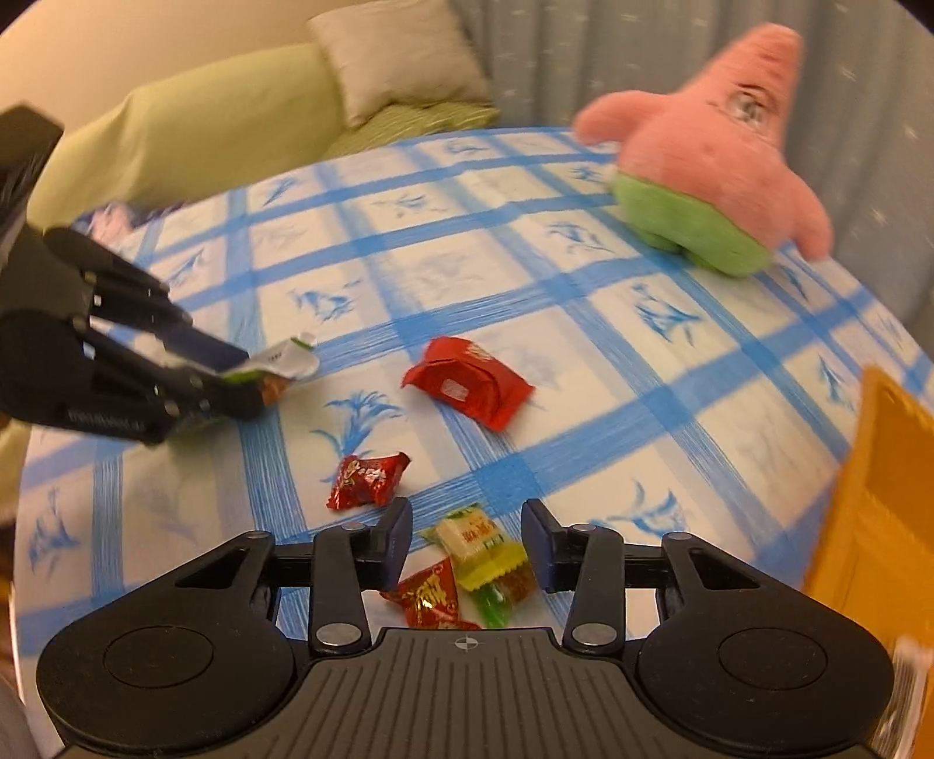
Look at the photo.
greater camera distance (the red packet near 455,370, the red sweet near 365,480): red packet
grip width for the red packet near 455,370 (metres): 0.034
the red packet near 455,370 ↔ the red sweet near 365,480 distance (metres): 0.075
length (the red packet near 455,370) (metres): 0.058
